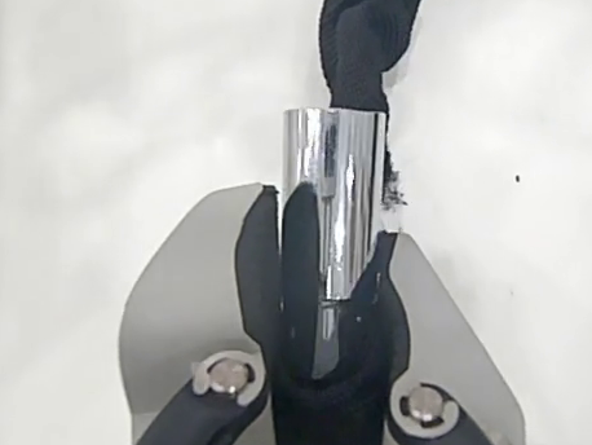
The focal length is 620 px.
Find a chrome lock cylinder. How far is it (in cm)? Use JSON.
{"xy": [334, 180], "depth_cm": 11.6}
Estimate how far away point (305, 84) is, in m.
0.162
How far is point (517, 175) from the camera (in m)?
0.155
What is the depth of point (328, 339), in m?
0.109
